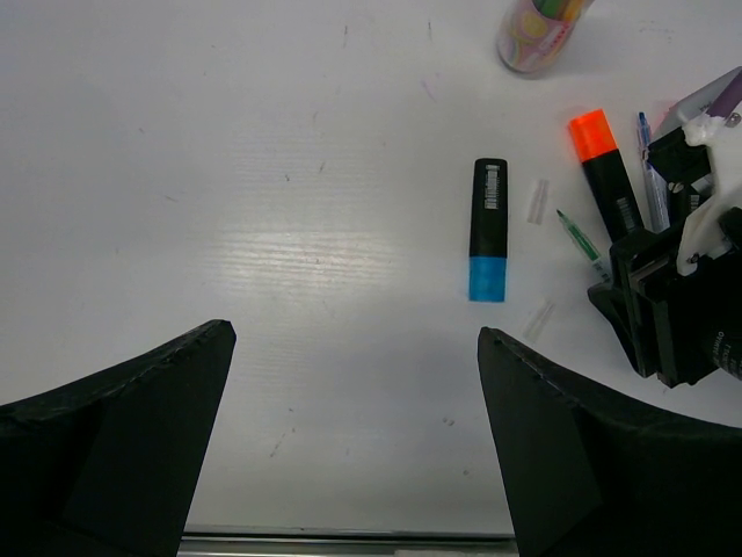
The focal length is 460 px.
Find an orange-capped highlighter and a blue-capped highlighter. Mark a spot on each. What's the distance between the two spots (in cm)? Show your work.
Orange-capped highlighter: pixel (594, 139), depth ≈ 32.7 cm
Blue-capped highlighter: pixel (488, 243), depth ≈ 32.7 cm
Gap in the image plane ≈ 10.8 cm
Depth gap = 32.7 - 32.7 = 0.0 cm
Total distance = √(gap in the image plane² + depth gap²) = √(10.8² + 0.0²) = 10.8 cm
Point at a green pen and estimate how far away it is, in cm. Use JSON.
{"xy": [581, 240], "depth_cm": 34.1}
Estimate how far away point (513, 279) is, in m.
0.341
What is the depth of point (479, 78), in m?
0.343
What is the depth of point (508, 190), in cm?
34.1
